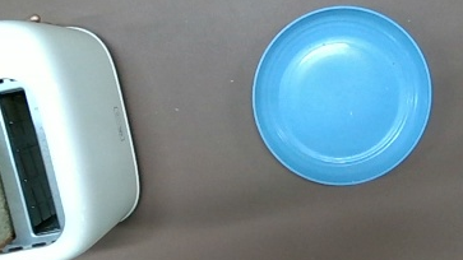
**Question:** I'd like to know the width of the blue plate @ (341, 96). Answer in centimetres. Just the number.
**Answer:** 19.8

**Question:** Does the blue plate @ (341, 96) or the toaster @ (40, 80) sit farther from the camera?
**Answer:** blue plate

